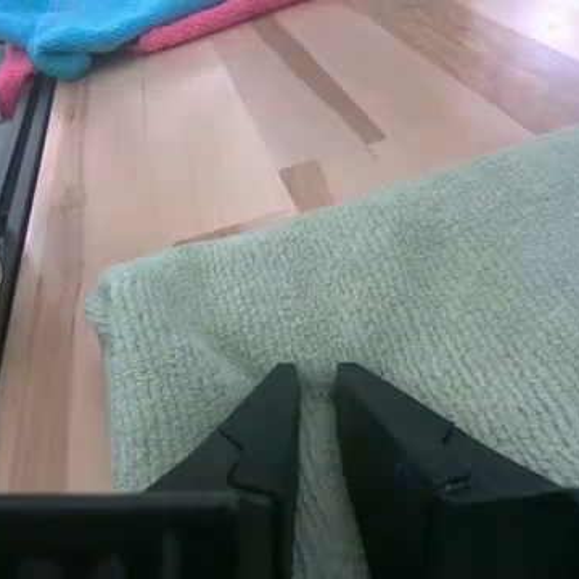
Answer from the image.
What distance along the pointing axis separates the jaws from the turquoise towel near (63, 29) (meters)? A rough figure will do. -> 0.22 meters
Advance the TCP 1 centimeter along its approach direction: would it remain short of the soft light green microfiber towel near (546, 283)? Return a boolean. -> true
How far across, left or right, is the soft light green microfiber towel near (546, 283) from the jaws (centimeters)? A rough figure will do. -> right by 6 centimeters
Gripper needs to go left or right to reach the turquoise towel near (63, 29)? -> left
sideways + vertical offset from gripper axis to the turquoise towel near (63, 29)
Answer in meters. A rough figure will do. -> left by 0.12 meters, up by 0.09 meters
